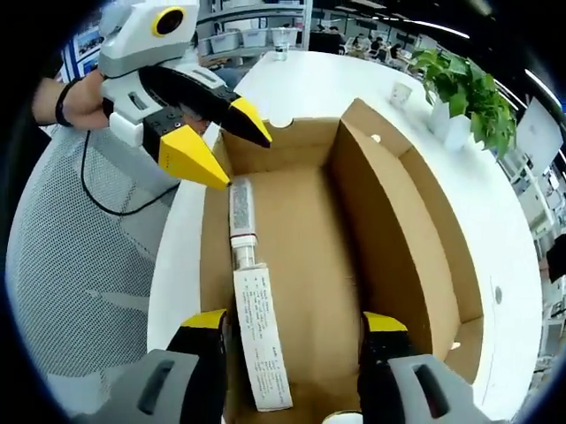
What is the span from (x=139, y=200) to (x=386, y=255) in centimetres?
32.8

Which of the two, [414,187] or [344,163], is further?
[414,187]

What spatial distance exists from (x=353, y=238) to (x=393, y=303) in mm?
96

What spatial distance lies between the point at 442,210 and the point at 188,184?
394 mm

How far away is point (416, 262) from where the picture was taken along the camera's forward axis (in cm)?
12.2

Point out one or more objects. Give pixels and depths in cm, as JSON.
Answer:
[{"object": "box", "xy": [398, 256], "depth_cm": 13.9}]

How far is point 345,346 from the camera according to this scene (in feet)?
0.539

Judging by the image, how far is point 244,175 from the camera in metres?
0.264

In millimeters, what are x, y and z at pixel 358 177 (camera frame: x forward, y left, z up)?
(193, -74, 54)

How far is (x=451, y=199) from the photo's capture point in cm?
27.5

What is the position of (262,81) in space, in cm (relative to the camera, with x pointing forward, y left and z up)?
(48.0, 9.8, 48.4)

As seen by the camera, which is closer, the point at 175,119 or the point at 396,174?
the point at 175,119

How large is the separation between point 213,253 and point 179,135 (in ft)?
0.327

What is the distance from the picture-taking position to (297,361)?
0.510 feet

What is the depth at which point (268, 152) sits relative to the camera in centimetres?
23.7

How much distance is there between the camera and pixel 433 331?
3.75 inches

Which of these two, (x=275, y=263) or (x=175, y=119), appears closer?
(x=175, y=119)

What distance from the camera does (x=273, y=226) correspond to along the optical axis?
227 mm
